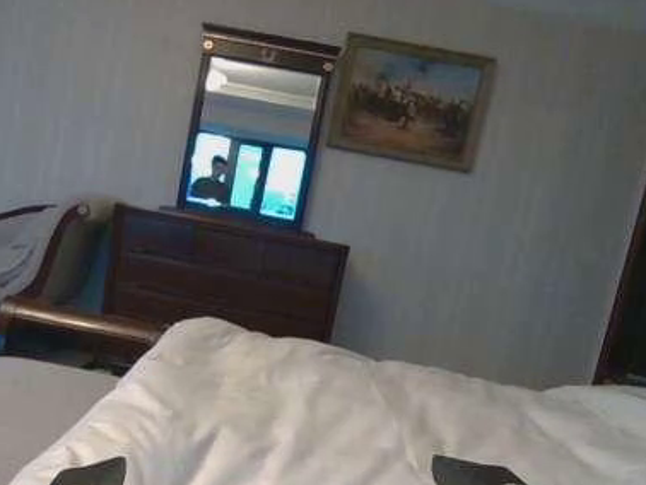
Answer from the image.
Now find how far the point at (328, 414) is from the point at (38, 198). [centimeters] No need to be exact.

304 cm

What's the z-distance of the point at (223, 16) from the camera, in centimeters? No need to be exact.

373 cm

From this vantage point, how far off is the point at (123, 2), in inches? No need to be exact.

145 in

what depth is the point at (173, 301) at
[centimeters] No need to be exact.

328 cm

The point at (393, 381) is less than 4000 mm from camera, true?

yes

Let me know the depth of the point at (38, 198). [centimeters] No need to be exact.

367 cm

